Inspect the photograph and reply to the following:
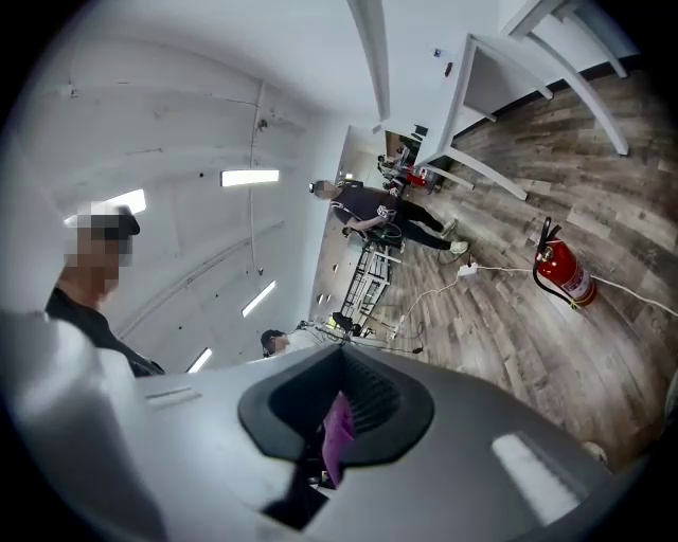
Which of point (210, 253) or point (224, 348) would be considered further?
point (224, 348)

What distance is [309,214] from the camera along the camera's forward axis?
156.67 inches

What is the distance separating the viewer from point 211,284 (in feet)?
9.003

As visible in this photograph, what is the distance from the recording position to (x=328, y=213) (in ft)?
12.923

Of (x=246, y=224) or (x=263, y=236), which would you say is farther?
(x=263, y=236)

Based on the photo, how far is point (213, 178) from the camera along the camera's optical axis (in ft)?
6.155

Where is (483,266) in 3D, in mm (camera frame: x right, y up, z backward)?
(1109, -2, -1034)

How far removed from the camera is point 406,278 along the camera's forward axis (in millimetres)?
2955

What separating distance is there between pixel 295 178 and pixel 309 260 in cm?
229.5

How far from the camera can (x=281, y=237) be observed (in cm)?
450.4

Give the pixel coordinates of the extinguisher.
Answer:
(561,273)

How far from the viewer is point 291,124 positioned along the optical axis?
2.547 m

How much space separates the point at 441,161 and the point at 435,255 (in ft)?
6.030

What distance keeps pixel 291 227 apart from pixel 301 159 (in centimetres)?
177.7

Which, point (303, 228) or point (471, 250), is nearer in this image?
point (471, 250)

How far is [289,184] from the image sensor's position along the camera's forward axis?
369.7 cm

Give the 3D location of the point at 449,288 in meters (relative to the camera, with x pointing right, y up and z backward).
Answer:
(1.072, -0.226, -1.439)

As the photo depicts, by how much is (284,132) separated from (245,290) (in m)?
3.926
